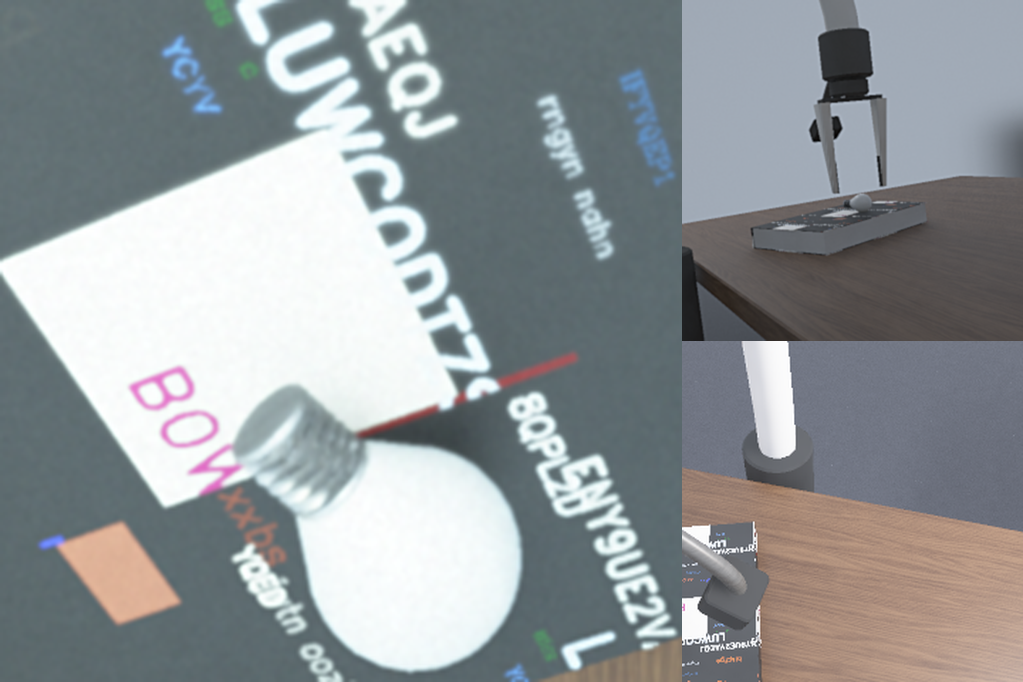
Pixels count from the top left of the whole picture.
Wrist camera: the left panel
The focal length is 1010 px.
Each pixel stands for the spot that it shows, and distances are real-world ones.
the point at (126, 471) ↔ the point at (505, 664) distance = 6.6 centimeters.
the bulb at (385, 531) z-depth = 11.9 centimeters.
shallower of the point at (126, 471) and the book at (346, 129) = The book at (346, 129).
